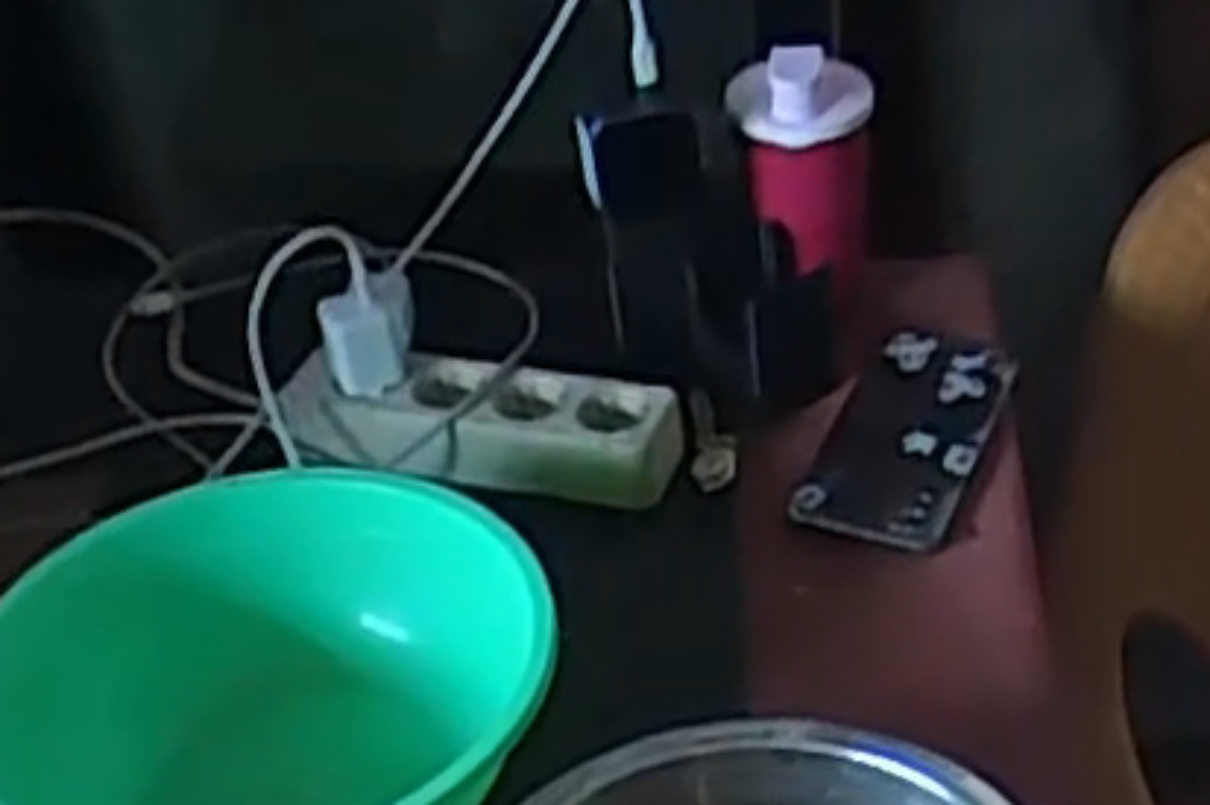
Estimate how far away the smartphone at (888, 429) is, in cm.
96.7
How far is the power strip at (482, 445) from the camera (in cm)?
94.9
